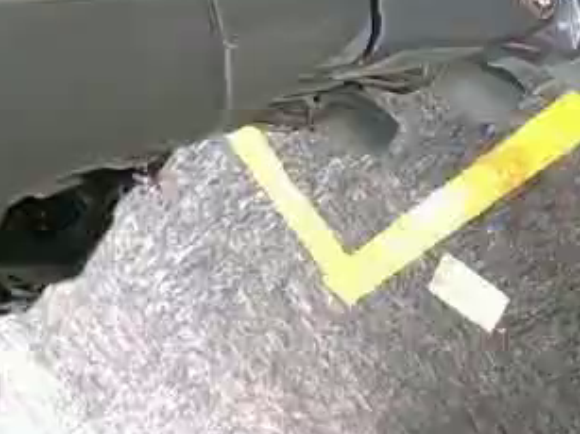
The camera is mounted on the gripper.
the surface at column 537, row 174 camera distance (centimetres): 74
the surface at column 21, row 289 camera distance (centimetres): 58
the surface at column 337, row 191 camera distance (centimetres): 90
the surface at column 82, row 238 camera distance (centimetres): 59
